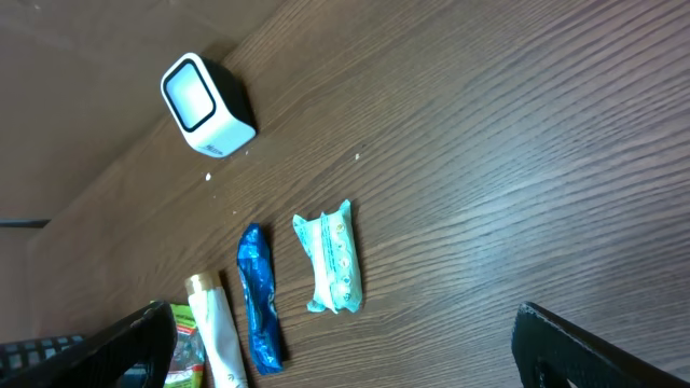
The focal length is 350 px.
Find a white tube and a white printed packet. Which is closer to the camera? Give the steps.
White tube: pixel (209, 306), depth: about 47.3 cm
White printed packet: pixel (325, 233), depth: about 38.3 cm
Compare the depths: 38.3 < 47.3
Closer to the camera: white printed packet
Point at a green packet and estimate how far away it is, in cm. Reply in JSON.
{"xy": [185, 360], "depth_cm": 51.0}
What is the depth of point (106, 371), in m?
0.07
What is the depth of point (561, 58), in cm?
31.3
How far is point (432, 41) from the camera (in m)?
0.38
